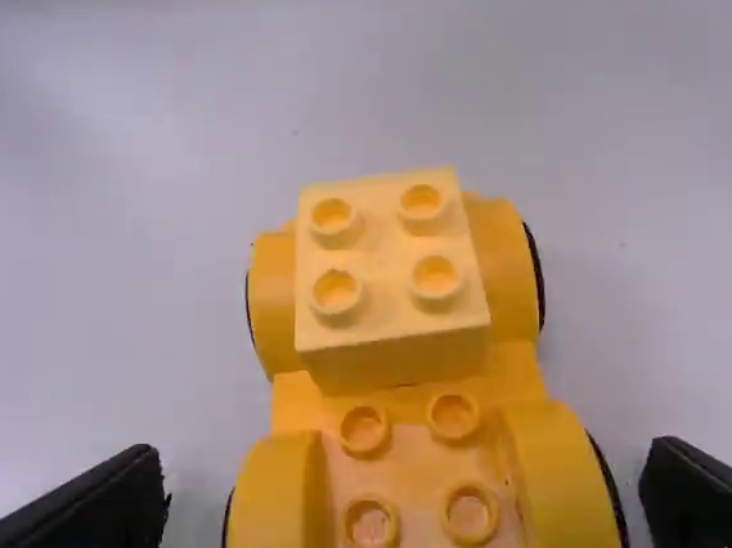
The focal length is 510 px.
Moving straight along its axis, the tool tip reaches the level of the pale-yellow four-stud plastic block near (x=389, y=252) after 1.4 cm.
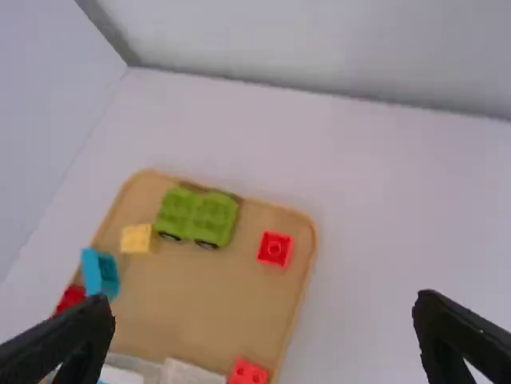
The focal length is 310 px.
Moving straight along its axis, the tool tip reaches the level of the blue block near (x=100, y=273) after 20.9 cm.
